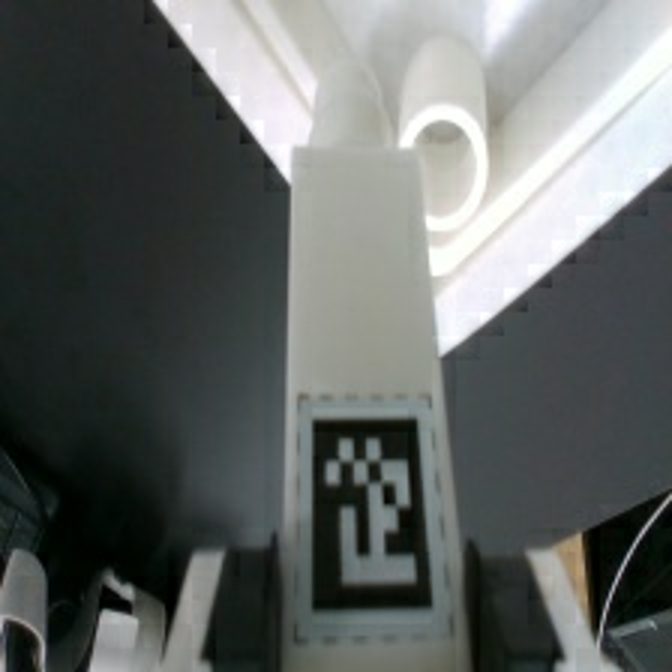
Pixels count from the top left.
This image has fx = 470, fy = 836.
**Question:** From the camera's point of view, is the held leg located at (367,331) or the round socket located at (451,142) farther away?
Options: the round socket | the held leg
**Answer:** the round socket

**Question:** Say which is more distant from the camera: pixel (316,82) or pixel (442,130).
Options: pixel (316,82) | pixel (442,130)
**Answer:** pixel (442,130)

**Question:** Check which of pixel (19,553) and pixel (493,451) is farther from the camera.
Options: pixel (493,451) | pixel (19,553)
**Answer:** pixel (19,553)

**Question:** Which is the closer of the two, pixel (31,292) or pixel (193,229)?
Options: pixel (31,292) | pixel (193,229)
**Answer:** pixel (193,229)

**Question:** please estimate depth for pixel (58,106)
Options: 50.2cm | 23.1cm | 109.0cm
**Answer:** 23.1cm

